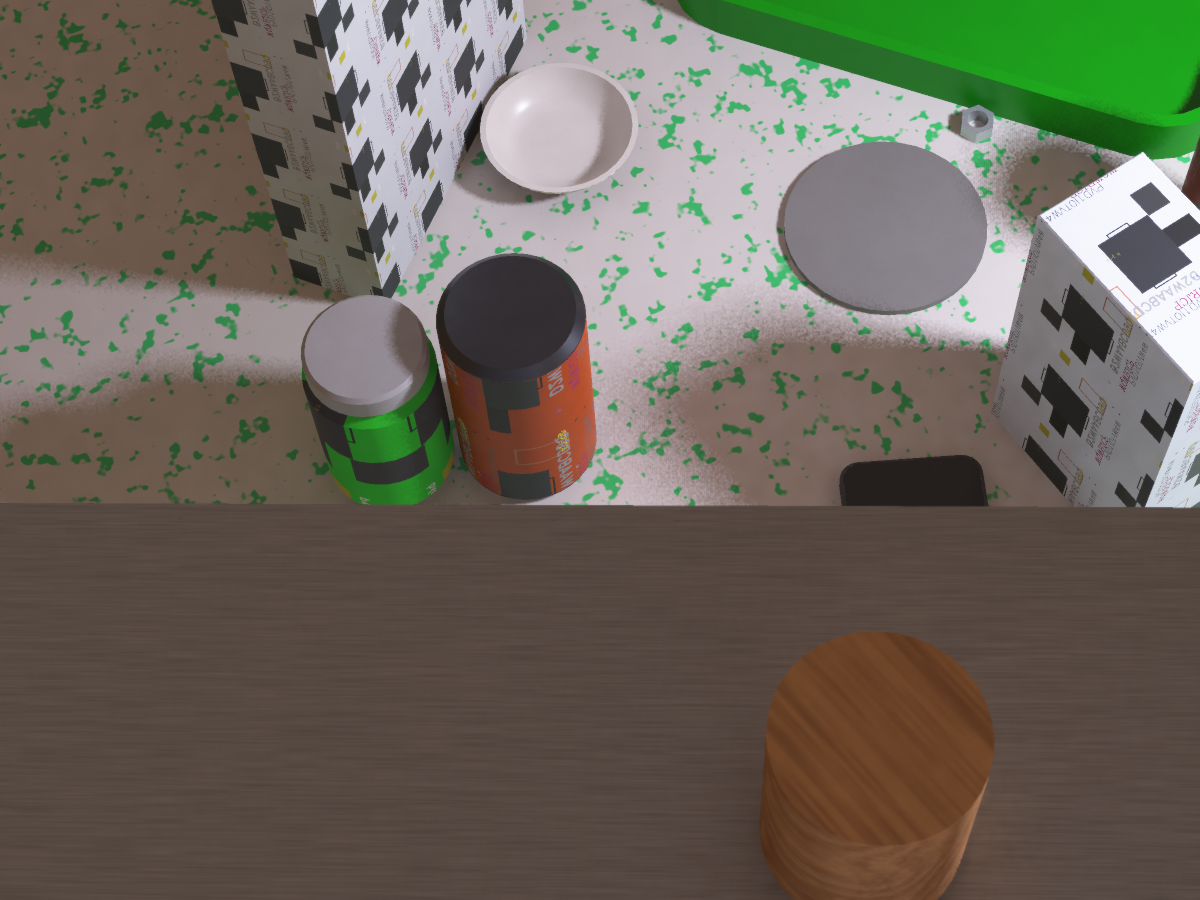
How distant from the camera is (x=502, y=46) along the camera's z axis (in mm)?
1167

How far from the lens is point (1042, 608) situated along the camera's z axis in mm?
511

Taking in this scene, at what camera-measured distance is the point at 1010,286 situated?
1119 millimetres

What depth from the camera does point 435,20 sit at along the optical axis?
105.8 centimetres

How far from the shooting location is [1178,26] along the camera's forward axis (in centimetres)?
118.6

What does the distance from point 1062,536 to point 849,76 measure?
0.698m

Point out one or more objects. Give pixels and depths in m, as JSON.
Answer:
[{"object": "bowl", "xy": [559, 128], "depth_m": 1.170}, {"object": "cylinder", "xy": [872, 770], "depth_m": 0.435}]

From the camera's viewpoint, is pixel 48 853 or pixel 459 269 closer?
pixel 48 853

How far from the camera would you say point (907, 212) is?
1.137 m

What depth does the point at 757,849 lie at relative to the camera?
488 millimetres

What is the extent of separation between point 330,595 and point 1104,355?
515 mm

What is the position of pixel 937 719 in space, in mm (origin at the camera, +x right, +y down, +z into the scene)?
(66, 53, 440)

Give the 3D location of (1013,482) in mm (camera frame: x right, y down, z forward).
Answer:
(197, 15, 1068)

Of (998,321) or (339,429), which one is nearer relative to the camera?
(339,429)

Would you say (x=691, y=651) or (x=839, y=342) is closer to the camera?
(x=691, y=651)

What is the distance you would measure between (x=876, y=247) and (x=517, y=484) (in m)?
0.225

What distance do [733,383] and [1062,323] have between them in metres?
0.189

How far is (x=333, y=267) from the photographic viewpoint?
1.111m
